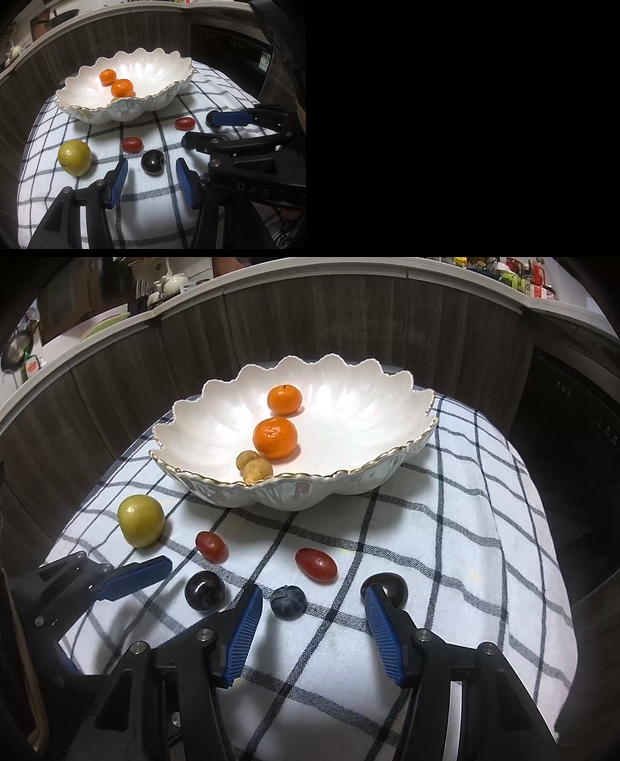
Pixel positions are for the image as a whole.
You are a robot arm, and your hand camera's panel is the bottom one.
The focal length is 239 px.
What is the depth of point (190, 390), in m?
0.844
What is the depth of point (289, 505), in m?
0.147
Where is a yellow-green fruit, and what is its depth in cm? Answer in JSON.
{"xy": [141, 520], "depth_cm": 15.9}
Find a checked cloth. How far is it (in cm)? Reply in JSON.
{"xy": [446, 568], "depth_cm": 14.6}
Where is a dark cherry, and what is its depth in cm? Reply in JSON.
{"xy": [204, 590], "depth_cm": 13.4}
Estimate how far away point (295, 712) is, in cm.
10.2
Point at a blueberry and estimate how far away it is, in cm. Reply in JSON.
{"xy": [288, 601], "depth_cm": 13.5}
